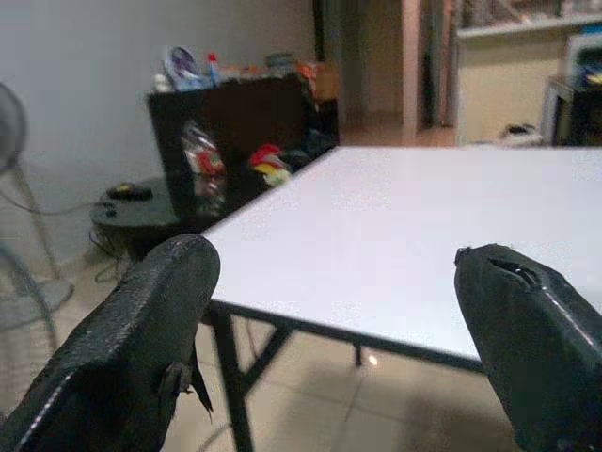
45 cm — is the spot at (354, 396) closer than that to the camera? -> No.
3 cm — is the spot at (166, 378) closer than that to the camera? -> No.
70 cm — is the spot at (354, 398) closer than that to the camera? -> No.
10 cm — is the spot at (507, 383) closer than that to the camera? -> Yes.
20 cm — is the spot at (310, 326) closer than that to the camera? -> No.
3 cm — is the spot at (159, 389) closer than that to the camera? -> No.
